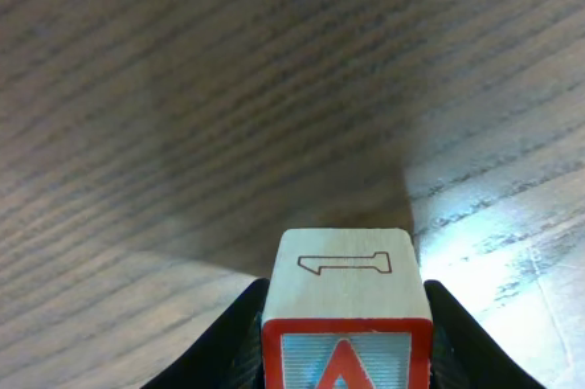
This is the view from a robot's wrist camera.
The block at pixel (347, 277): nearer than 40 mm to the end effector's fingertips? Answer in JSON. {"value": true}
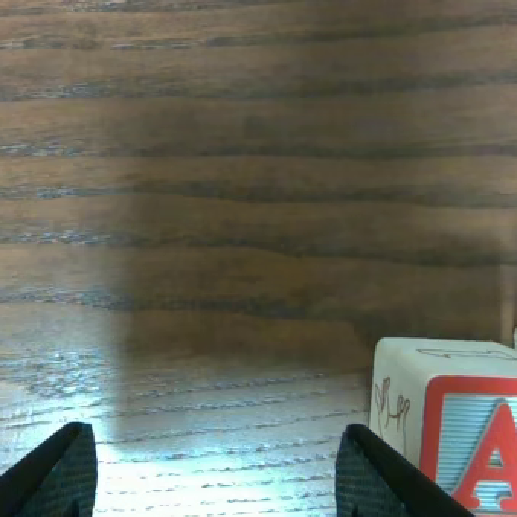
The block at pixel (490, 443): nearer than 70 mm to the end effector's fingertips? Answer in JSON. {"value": true}
